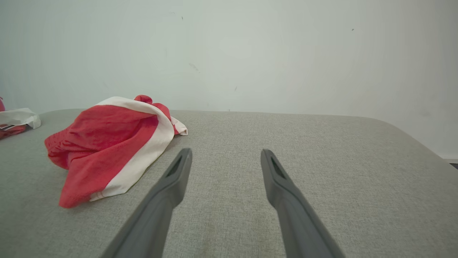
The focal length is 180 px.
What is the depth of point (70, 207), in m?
0.184
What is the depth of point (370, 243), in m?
0.163
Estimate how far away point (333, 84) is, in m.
0.625
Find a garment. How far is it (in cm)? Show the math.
Location: (107, 146)
Edges: (82, 111), (135, 183)
Apparent size = sqrt((135 - 82)^2 + (183 - 111)^2) = 89 px
Actual size: about 10.5 cm
Distance = focal length * actual size / apparent size = 180 * 10.5 / 89 = 21.2 cm
